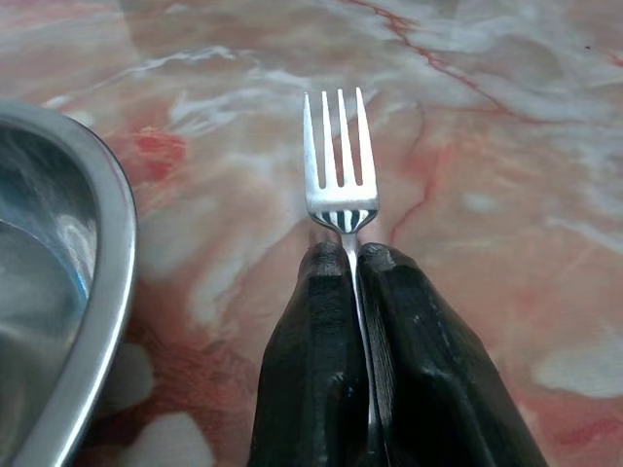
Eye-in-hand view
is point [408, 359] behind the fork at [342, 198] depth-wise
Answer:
No.
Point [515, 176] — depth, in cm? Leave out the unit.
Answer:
16.2
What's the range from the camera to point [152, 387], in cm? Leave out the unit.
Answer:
10.9
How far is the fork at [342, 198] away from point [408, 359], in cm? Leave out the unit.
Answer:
7.9
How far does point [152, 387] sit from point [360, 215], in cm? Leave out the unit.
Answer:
8.1
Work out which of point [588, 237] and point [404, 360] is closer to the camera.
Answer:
point [404, 360]
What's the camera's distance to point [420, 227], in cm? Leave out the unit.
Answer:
14.4
